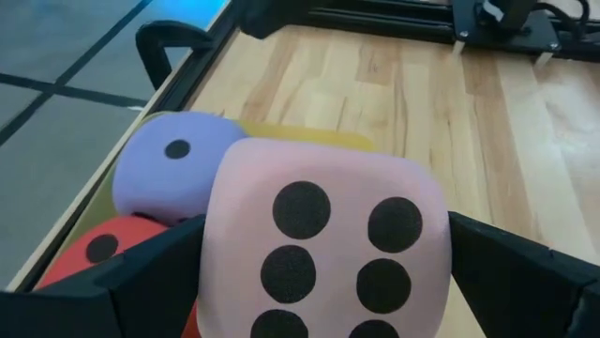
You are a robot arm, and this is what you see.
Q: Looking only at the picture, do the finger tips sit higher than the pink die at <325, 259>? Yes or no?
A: Yes.
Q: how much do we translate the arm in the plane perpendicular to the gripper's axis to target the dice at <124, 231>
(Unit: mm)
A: Left by 110 mm, then down by 34 mm.
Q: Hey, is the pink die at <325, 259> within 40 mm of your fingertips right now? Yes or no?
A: Yes.
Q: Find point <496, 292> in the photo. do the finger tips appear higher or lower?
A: Higher.
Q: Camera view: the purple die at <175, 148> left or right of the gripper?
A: Left.
